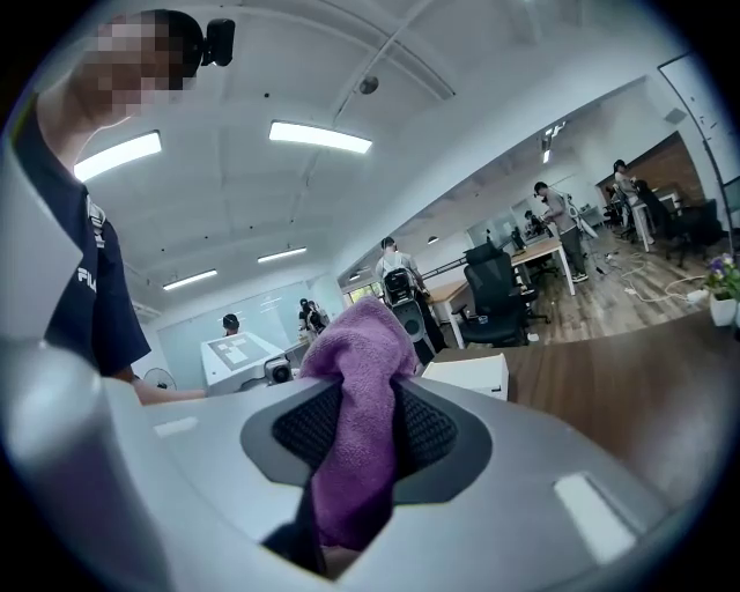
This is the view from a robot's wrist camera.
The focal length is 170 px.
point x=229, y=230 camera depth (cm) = 338.1
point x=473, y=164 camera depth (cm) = 198.6
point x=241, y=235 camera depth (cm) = 377.4
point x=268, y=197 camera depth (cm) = 311.6
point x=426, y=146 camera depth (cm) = 238.5
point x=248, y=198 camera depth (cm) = 284.1
